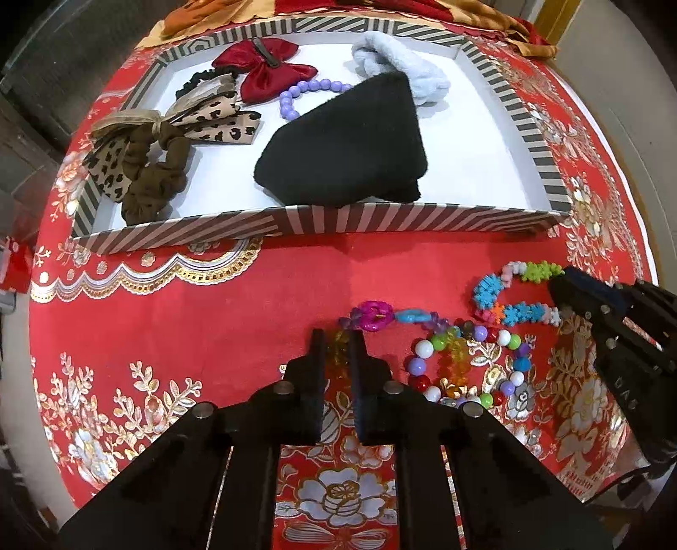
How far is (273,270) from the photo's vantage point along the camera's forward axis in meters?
0.139

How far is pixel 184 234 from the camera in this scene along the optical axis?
122 mm

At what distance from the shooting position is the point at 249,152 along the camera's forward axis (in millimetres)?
154

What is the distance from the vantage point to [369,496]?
11.0 centimetres

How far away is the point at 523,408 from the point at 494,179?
0.161m

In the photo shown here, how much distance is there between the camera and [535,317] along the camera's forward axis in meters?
0.130

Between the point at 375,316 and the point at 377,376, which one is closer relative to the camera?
the point at 377,376

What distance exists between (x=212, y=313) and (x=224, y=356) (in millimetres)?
25

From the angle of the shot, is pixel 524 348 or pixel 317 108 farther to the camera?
pixel 524 348

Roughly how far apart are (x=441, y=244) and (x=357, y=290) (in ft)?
0.188

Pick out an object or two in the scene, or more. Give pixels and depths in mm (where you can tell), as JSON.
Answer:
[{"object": "round-bead bracelet", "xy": [505, 338]}, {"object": "translucent bead chain", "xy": [376, 316]}, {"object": "red bow", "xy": [265, 68], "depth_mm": 159}, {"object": "leopard bow", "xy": [220, 123], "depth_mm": 147}, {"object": "brown scrunchie", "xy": [152, 178], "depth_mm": 128}, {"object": "striped tray", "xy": [381, 218], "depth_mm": 120}]

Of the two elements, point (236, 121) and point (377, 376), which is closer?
point (377, 376)

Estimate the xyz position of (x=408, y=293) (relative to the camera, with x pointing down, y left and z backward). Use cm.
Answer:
(0.9, -3.9, -13.7)

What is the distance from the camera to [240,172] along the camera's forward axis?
0.493ft

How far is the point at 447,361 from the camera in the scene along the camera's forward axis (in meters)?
0.126

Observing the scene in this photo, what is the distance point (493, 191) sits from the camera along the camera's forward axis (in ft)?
0.502

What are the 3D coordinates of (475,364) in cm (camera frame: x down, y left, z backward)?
(5.0, -8.1, -12.9)

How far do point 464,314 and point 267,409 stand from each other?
0.115 meters
